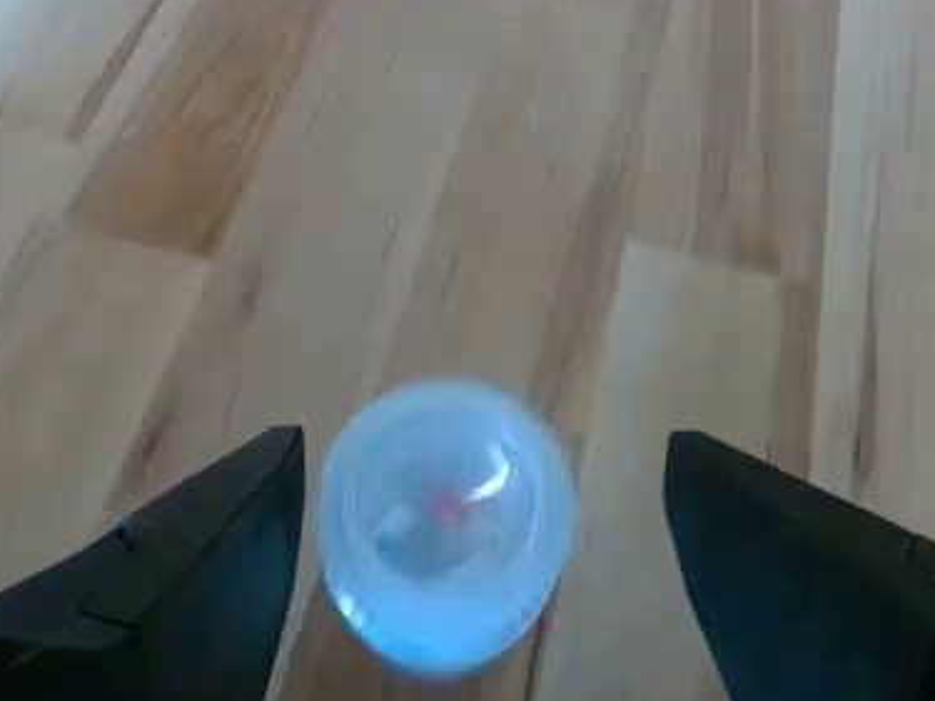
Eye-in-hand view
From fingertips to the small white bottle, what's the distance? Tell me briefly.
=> 1.5 cm.
